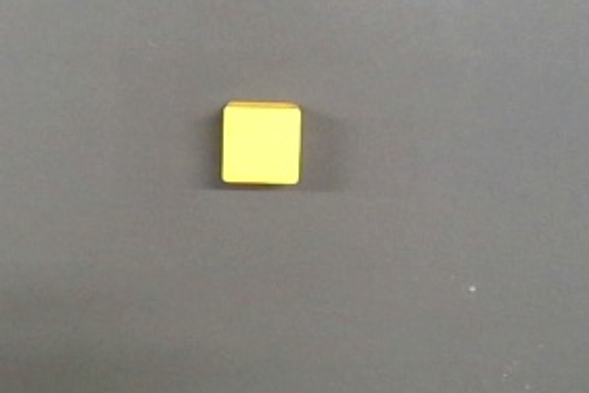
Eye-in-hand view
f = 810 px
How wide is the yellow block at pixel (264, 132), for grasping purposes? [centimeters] To fit around the yellow block at pixel (264, 132), the fingers should spread 4.9 centimeters.
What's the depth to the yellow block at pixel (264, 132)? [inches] The yellow block at pixel (264, 132) is at a depth of 20.8 inches.
